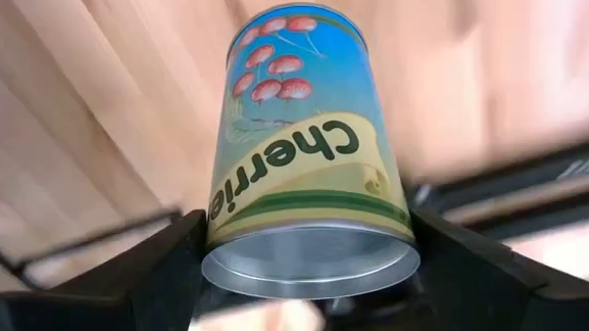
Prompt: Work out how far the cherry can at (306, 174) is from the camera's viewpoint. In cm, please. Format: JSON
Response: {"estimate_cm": 9.0}

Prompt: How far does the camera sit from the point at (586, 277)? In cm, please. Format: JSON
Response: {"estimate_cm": 34.2}

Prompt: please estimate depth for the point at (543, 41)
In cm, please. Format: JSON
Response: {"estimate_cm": 23.0}

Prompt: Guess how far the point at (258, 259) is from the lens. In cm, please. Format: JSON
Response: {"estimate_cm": 11.6}

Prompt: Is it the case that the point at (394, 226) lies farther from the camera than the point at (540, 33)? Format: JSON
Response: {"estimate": false}

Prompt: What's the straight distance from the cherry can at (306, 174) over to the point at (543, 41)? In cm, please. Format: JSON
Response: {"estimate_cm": 23.3}

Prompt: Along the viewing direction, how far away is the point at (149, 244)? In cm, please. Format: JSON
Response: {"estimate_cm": 7.6}

